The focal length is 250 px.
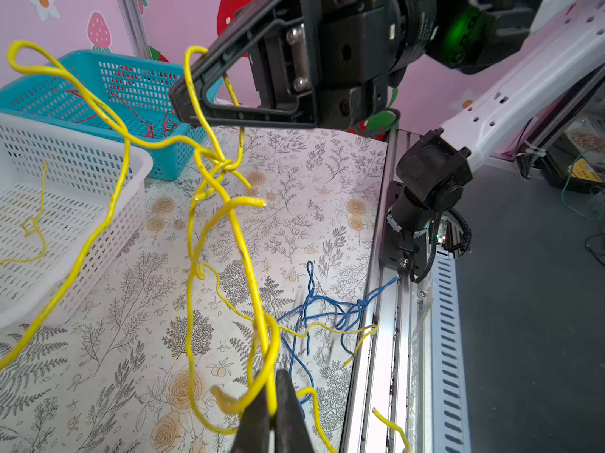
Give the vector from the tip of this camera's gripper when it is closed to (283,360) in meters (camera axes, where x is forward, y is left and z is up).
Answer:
(0.223, 0.014, -0.105)

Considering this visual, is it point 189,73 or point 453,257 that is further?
point 453,257

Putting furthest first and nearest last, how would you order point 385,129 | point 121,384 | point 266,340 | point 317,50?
point 385,129 > point 121,384 > point 317,50 > point 266,340

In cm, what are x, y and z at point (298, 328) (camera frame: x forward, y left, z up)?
(34.1, 0.8, -13.1)

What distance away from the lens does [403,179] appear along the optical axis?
1.310 ft

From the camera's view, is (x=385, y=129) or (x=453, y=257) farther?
(x=385, y=129)

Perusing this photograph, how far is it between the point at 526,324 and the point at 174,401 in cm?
49.2

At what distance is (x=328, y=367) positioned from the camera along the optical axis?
320mm

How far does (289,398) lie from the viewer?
7.5 cm

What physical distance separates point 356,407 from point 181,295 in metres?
0.261

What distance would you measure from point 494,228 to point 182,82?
57.8cm

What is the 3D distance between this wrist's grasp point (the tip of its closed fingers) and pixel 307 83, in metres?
0.143

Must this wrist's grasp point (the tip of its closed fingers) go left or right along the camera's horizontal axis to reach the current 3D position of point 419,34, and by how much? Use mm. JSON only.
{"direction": "right", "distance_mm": 89}

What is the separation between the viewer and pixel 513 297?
1.412ft

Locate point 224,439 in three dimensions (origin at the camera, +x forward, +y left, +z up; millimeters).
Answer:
(255, 84, -214)

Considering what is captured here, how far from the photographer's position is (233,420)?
26.7cm

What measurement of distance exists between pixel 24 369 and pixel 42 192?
270 millimetres

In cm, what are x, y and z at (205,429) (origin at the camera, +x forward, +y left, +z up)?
(25.7, 10.6, -20.7)

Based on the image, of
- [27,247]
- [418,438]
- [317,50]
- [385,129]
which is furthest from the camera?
[385,129]

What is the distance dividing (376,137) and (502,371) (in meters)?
0.536

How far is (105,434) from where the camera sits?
237 mm

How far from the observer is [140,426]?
247 millimetres

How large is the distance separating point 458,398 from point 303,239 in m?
0.280

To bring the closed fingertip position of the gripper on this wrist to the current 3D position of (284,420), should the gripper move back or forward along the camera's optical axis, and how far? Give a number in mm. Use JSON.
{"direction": "back", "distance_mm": 25}

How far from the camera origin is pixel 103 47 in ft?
1.990

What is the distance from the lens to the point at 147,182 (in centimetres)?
45.8

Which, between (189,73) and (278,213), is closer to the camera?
(189,73)
